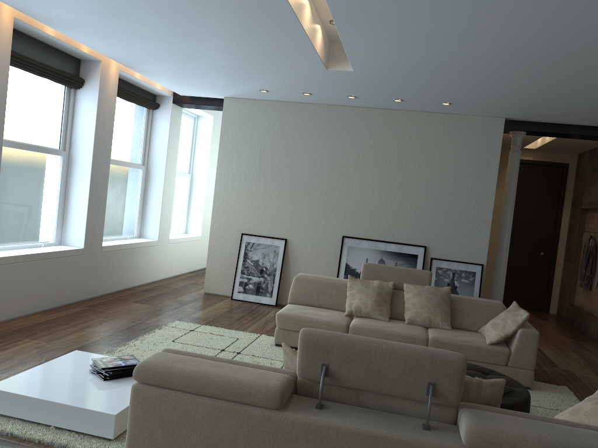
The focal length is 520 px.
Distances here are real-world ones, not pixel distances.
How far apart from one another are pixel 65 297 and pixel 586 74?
6.05 meters

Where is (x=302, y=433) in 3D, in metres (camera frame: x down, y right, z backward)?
(0.94, 0.02, -2.34)

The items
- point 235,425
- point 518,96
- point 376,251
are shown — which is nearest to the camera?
point 235,425

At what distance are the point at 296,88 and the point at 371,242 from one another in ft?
7.79

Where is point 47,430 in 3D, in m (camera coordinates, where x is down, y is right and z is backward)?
(1.24, -1.51, -3.11)

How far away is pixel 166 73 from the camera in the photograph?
6623 millimetres

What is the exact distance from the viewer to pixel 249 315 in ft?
22.3

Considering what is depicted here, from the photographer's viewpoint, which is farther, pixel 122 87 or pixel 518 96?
pixel 122 87

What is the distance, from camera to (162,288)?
26.0ft

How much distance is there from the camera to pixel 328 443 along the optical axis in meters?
2.31

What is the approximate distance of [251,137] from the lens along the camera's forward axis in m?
7.72

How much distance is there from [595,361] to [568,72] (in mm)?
3747

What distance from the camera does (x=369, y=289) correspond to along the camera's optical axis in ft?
18.7

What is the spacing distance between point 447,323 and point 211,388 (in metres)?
3.62

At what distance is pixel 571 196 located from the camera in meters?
9.52

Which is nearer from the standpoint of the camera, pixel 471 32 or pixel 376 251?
pixel 471 32

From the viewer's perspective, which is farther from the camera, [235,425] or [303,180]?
[303,180]

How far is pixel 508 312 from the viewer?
520 cm

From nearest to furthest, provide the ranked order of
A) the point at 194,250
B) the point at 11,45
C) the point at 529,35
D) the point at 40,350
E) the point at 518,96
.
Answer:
the point at 529,35
the point at 40,350
the point at 11,45
the point at 518,96
the point at 194,250

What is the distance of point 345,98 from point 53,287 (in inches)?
171

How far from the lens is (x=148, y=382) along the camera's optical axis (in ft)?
8.21

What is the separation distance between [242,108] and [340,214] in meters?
2.17

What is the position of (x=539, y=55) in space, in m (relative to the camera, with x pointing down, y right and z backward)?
(-1.41, 2.01, -4.33)
